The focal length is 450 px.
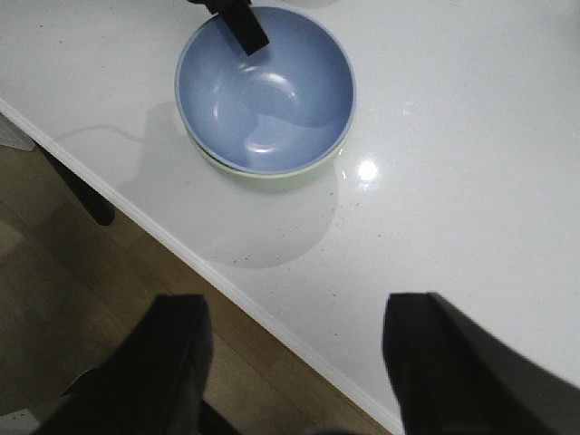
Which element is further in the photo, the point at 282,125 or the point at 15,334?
the point at 15,334

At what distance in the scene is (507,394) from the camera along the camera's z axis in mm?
70

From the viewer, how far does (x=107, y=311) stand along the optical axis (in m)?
1.164

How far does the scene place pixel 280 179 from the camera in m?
0.320

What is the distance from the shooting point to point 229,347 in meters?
1.097

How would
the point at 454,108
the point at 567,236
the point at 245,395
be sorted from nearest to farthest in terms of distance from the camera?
the point at 567,236 < the point at 454,108 < the point at 245,395

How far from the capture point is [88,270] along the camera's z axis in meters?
1.215

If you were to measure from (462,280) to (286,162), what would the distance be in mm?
166

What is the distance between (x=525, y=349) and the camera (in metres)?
0.314

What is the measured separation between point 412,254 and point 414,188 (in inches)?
2.34

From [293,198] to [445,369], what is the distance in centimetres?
29.5

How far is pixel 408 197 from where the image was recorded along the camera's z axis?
0.372 meters

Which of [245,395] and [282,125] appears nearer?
[282,125]

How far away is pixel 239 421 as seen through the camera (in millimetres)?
1020

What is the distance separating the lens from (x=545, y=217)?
36.2 centimetres

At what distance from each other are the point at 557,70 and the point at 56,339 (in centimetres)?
118.7

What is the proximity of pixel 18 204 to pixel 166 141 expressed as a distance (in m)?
1.131

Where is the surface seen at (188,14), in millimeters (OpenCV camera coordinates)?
(-105, -205, 480)

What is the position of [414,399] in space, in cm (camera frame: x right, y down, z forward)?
(2.4, 3.7, 8.6)

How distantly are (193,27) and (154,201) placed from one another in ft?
0.681

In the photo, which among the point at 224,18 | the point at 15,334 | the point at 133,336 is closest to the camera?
the point at 133,336

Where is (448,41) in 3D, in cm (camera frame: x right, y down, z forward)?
(16.3, -16.8, 45.6)

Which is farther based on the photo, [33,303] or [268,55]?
[33,303]
